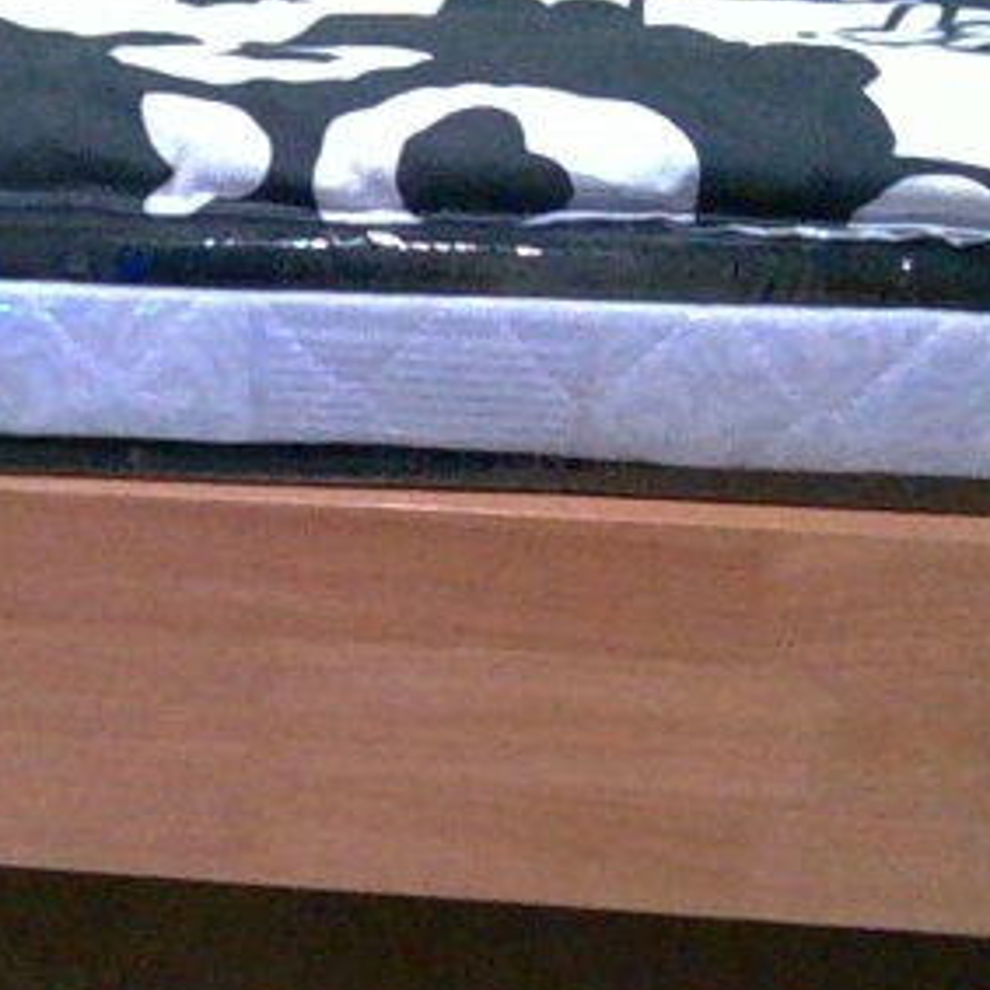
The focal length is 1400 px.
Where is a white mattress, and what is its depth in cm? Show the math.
Position in the image: (928, 393)
Opposite edges: (378, 443), (384, 300)
Size in pixels = √((384 − 378)² + (443 − 300)²) = 143 px
Real size ≈ 4.5 cm
Depth = focal length × real size ÷ size in pixels = 1400 × 4.5 ÷ 143 = 44.1 cm
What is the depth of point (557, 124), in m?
0.442
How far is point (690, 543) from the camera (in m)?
0.430
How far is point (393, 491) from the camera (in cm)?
44.7
